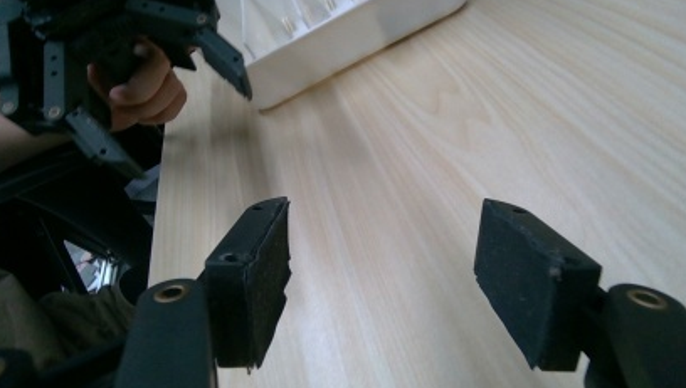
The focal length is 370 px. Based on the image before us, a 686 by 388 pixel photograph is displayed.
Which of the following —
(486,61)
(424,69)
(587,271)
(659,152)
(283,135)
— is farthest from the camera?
(283,135)

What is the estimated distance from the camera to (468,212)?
0.20 metres

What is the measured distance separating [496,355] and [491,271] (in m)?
0.08

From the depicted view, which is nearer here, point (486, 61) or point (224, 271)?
point (224, 271)

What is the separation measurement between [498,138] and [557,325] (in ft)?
0.54

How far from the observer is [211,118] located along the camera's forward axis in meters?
0.37

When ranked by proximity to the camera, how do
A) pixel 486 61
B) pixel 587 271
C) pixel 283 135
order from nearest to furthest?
pixel 587 271
pixel 486 61
pixel 283 135

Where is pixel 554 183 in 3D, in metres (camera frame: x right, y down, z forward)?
(0.108, -0.005, 0.185)

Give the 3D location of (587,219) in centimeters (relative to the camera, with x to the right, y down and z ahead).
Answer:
(11.4, 1.2, 16.8)

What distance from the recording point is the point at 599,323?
0.210 feet

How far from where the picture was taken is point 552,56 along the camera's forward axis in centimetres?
23.8

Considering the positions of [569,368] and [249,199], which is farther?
[249,199]

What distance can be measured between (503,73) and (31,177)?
461 mm

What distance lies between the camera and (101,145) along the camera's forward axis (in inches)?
6.90

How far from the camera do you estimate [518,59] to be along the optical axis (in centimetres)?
24.8

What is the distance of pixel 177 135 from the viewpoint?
37.9cm

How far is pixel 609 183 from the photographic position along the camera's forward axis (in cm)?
17.4

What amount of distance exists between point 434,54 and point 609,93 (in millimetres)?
127

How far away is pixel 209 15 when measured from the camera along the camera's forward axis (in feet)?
0.69

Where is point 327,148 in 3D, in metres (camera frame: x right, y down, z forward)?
(-0.012, -0.034, 0.273)

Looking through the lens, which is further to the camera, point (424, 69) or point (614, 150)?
point (424, 69)

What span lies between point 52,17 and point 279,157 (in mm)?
155

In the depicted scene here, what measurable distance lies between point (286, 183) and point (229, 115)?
0.14m
